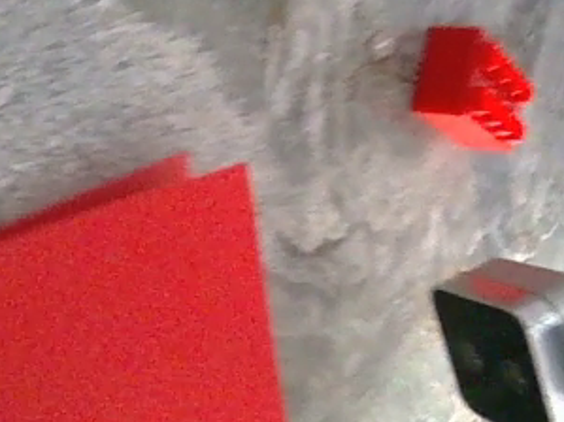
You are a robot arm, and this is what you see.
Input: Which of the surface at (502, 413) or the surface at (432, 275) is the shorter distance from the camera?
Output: The surface at (502, 413).
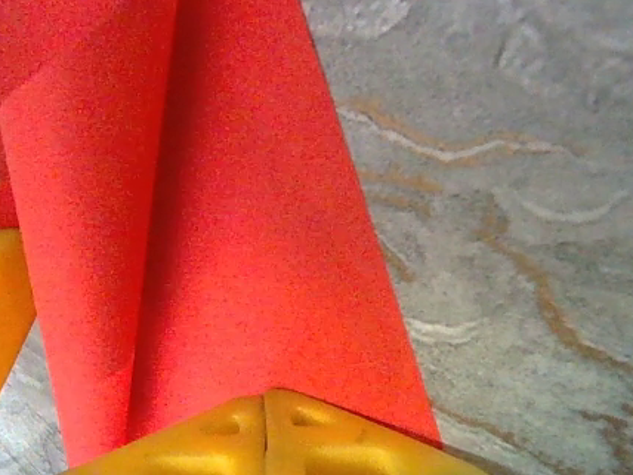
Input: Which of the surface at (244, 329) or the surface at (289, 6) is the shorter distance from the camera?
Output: The surface at (289, 6).
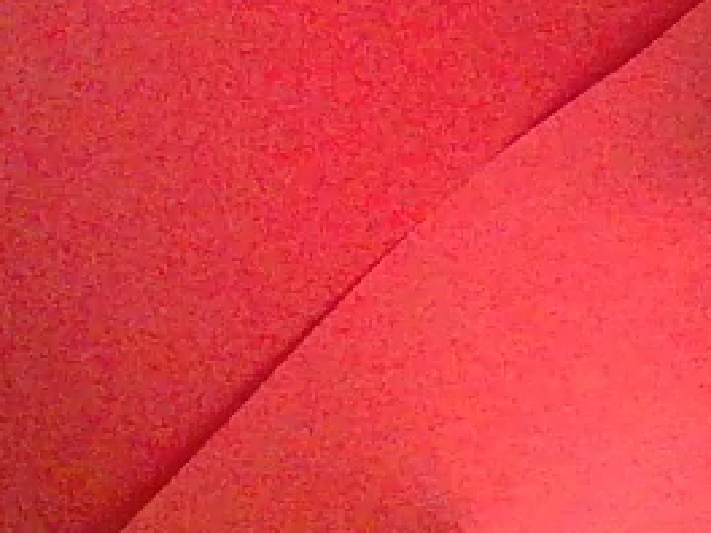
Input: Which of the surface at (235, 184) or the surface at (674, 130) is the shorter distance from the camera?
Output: The surface at (235, 184).
